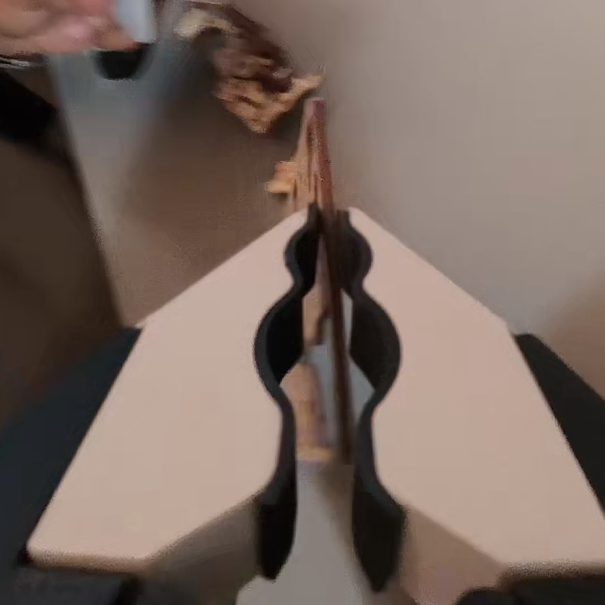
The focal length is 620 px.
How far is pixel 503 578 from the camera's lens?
0.209 feet

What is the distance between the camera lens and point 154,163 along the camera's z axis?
366 millimetres

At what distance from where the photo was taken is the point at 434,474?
73 mm

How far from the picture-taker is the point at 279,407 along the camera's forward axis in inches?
3.24
